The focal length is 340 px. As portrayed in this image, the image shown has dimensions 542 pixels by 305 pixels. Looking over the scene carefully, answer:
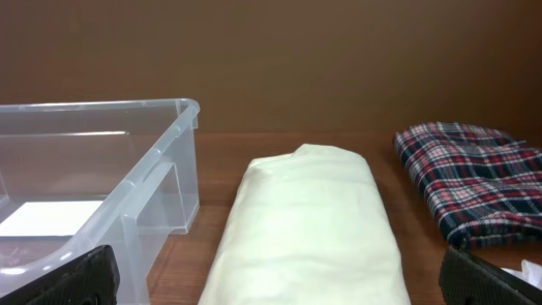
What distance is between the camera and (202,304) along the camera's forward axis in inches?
10.40

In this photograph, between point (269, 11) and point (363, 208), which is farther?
point (269, 11)

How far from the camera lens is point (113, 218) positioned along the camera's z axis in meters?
0.216

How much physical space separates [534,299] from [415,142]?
0.442 meters

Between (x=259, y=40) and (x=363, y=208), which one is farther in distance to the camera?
(x=259, y=40)

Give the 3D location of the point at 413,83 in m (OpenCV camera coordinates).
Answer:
(0.247, -0.120, 0.566)

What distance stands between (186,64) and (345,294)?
476mm

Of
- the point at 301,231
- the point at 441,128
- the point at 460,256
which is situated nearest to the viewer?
the point at 460,256

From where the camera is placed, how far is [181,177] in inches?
14.67

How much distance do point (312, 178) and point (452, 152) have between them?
19.2 centimetres

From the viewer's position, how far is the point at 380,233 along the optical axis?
0.996 feet

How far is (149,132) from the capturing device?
16.62 inches

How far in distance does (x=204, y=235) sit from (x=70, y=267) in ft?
1.058

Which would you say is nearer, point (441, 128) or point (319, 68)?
point (441, 128)

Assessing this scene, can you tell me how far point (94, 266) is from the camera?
0.282ft

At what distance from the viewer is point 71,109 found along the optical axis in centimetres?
42.2

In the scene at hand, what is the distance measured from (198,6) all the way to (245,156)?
255 millimetres

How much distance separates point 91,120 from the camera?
0.424m

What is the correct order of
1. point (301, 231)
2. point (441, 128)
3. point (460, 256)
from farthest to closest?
point (441, 128) → point (301, 231) → point (460, 256)

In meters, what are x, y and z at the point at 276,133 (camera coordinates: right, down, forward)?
(0.012, -0.035, 0.629)

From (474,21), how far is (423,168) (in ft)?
0.896

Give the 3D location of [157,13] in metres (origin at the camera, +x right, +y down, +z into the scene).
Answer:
(-0.186, -0.228, 0.551)

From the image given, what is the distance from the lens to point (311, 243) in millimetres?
298
